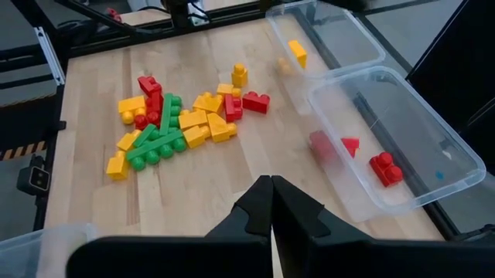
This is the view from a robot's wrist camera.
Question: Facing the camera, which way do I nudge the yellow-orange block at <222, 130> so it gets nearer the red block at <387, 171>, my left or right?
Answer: left

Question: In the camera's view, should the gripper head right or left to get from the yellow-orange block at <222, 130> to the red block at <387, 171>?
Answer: right

